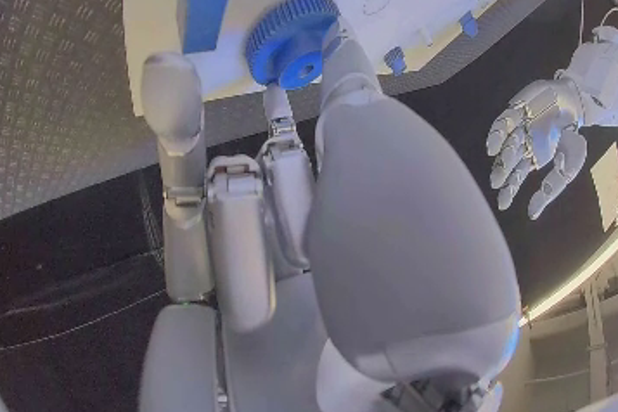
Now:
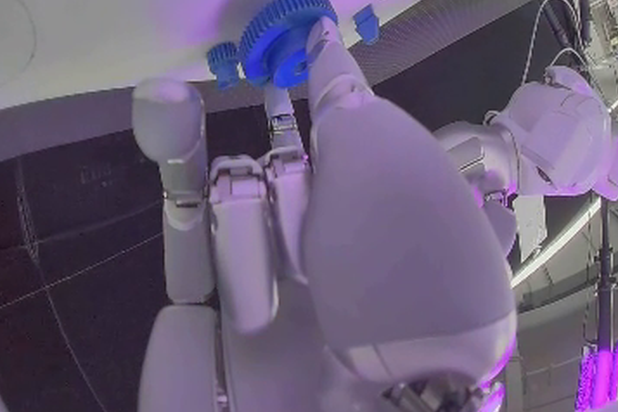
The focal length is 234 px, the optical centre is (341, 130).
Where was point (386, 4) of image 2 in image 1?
[479, 8]
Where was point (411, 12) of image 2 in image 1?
[491, 10]
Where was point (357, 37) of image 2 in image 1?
[457, 34]
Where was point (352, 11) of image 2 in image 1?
[460, 17]
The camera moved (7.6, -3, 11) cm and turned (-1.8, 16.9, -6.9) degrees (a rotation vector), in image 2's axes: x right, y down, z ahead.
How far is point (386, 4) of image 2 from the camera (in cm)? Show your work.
Match in image 1: (479, 8)
Lens distortion: too large to triangulate
Estimated depth: about 20.9 cm
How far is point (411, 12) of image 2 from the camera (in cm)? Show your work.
Match in image 1: (491, 10)
Lens distortion: too large to triangulate
Estimated depth: about 26.2 cm
